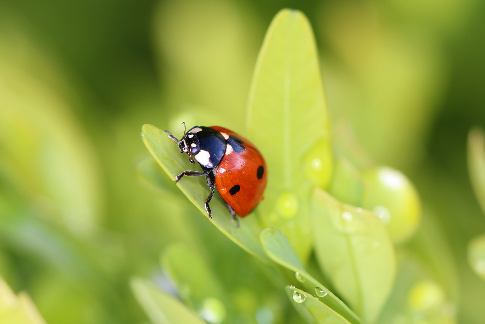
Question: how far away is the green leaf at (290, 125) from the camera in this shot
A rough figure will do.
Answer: 3 cm.

